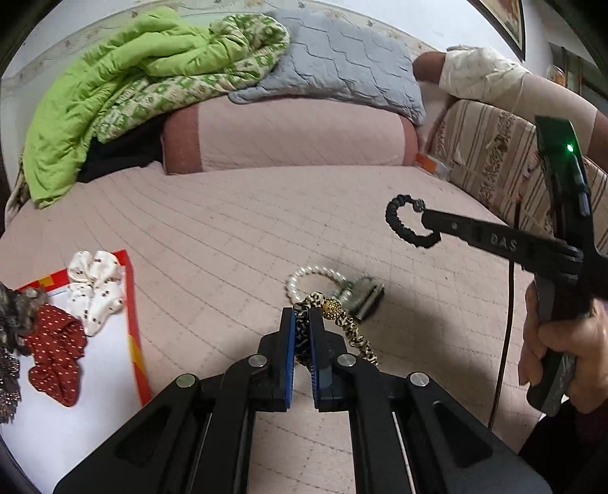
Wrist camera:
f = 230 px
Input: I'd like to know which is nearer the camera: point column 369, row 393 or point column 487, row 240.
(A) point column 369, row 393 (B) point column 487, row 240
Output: A
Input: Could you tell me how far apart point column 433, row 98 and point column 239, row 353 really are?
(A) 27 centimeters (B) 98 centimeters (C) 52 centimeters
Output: B
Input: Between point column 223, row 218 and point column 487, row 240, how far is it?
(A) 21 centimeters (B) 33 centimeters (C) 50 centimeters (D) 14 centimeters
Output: B
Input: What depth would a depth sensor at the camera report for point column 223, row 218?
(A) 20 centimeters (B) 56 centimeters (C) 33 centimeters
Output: C
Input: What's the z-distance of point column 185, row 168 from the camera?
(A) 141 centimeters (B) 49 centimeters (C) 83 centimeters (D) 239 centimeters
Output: B
